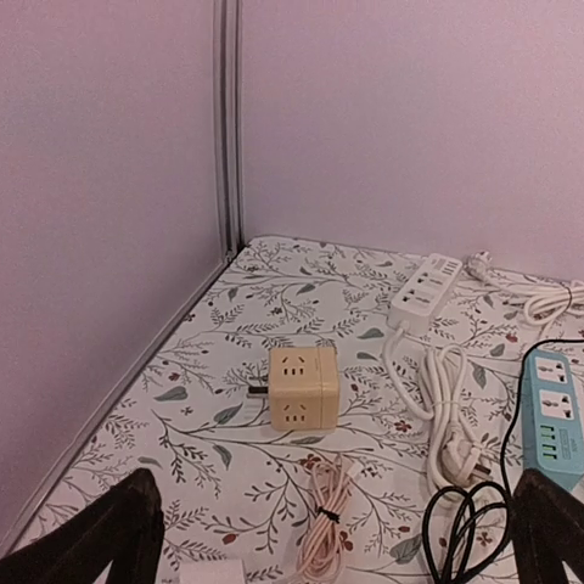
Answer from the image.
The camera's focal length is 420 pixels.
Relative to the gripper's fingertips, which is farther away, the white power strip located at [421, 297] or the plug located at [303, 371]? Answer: white power strip
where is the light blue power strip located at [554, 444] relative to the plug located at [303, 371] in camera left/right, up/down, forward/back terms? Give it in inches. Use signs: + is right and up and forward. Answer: +8.4, -2.6, -1.3
